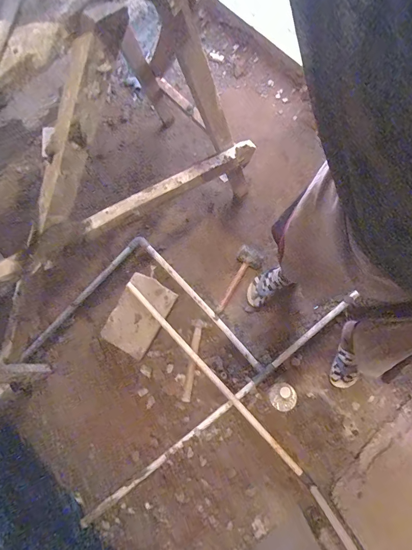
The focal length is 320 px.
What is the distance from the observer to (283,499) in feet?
3.874

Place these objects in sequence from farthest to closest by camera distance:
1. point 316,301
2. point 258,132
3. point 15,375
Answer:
point 258,132, point 316,301, point 15,375

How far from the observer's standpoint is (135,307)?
1327 mm

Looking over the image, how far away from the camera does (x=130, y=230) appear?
1390 mm

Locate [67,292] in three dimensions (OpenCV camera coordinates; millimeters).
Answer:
(-580, 74, 1360)

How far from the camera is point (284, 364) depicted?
129.6 centimetres

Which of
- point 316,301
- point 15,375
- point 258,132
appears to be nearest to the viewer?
point 15,375

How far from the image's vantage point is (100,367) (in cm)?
133.7

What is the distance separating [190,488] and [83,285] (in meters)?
0.900

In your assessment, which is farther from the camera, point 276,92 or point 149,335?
point 276,92

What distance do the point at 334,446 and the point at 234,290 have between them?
698 millimetres

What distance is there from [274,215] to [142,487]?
3.982ft

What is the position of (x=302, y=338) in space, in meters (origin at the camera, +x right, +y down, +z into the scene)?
(0.385, 0.254, 1.301)

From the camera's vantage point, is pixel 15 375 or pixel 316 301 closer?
pixel 15 375

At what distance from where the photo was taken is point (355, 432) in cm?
122.3

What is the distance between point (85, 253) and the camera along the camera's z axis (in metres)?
1.329

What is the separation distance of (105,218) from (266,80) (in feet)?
3.861

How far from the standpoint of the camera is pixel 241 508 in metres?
1.196

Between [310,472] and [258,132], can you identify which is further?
[258,132]

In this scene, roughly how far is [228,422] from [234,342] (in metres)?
0.305

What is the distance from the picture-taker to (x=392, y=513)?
0.843 m

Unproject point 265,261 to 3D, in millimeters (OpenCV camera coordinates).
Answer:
(251, -57, 1370)

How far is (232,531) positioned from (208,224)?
118.8 centimetres
